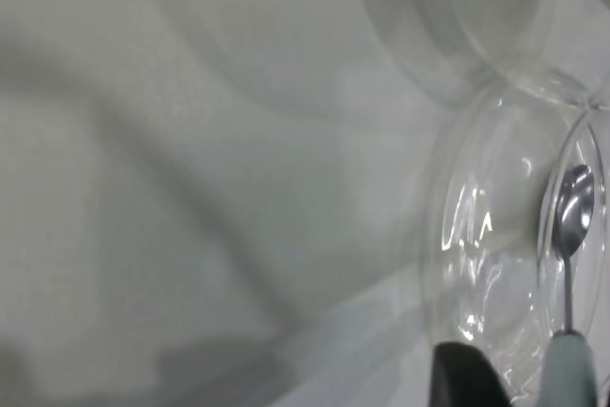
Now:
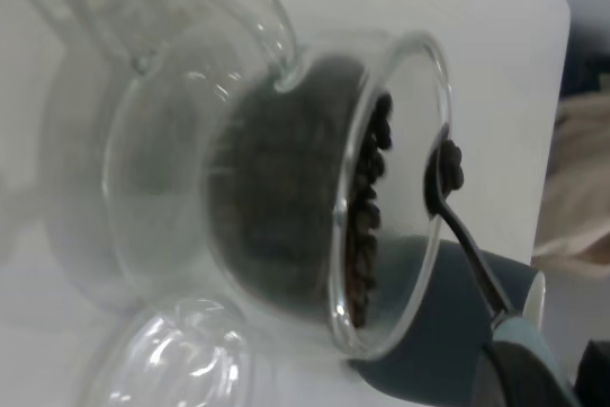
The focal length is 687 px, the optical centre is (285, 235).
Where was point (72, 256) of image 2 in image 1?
[380, 42]
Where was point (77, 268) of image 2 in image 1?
[388, 58]
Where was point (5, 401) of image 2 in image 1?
[347, 235]
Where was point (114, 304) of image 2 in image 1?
[435, 106]
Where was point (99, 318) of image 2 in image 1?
[423, 124]
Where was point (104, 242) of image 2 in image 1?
[410, 21]
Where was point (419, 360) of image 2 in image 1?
out of view
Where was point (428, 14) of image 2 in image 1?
out of view
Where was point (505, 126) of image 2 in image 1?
out of view
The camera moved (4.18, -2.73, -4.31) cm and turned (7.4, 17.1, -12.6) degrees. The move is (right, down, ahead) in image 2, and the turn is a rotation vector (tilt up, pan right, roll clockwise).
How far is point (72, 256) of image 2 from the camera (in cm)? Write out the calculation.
In image 1: (380, 42)
Lens distortion: small
Corrected for the turn = (380, 42) rotated by (-7.4, -17.1, 12.6) degrees = (204, 138)
Shift in x = 204 - 72 = 132 px
Pixels from centre = 204 - 285 = -81 px
Depth = (focal length * move right - pixels from centre * move ahead) / shift = (687 * 4.18 - (-81) * (-4.31)) / 132 = (2871.66 - 349.11) / 132 = 2522.55 / 132 = 19.1 cm
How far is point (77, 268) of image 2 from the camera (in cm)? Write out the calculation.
In image 1: (388, 58)
Lens distortion: small
Corrected for the turn = (388, 58) rotated by (-7.4, -17.1, 12.6) degrees = (208, 154)
Shift in x = 208 - 77 = 131 px
Pixels from centre = 208 - 285 = -77 px
Depth = (focal length * move right - pixels from centre * move ahead) / shift = (687 * 4.18 - (-77) * (-4.31)) / 131 = (2871.66 - 331.87) / 131 = 2539.79 / 131 = 19.4 cm
